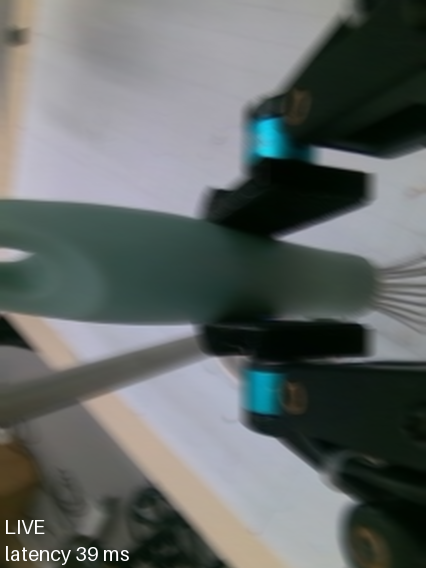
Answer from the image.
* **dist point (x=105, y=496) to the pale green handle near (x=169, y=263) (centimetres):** 182.8
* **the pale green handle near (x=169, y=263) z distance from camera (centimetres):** 8.4
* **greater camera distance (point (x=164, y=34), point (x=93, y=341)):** point (x=93, y=341)
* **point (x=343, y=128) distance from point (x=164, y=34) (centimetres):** 42.8
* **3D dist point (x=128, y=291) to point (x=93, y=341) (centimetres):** 48.8
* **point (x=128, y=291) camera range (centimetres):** 8.1
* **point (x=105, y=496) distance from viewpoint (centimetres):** 159.2
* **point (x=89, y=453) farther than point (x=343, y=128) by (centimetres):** 158.2
